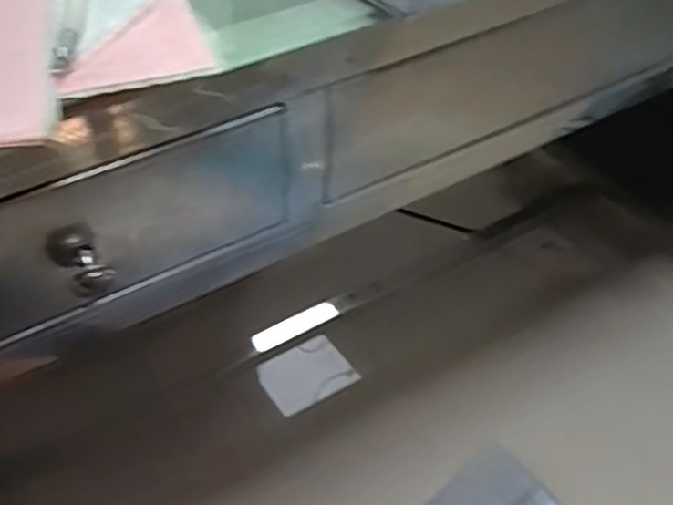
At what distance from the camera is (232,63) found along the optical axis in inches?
14.00

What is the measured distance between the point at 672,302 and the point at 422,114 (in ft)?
3.299

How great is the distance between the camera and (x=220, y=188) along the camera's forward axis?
407 millimetres

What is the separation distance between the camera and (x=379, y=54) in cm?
42.2

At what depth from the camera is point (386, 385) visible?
47.92 inches

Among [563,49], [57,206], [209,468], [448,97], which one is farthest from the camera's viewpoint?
[209,468]

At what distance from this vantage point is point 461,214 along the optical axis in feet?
5.102

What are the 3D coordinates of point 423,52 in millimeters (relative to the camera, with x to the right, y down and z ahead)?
(52, -121, 441)

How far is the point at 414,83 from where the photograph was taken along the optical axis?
1.488 ft

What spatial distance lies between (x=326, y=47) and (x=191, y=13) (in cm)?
7.5

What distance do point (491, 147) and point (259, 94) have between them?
220 millimetres

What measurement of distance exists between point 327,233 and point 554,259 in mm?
939

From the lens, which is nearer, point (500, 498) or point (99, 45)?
point (99, 45)

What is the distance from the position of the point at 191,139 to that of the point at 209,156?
17mm

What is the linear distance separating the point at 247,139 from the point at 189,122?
0.041 meters

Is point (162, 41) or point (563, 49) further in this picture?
point (563, 49)

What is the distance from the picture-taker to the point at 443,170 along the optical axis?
0.527m

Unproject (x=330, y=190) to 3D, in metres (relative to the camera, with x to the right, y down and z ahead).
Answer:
(-0.004, -0.040, 0.464)

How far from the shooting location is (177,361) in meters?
1.078

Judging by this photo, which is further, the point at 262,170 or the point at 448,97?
the point at 448,97

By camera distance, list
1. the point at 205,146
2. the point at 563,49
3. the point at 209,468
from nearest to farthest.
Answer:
the point at 205,146
the point at 563,49
the point at 209,468

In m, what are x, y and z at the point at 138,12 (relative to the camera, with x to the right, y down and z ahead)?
(-0.105, -0.127, 0.375)

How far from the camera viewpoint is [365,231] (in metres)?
1.224
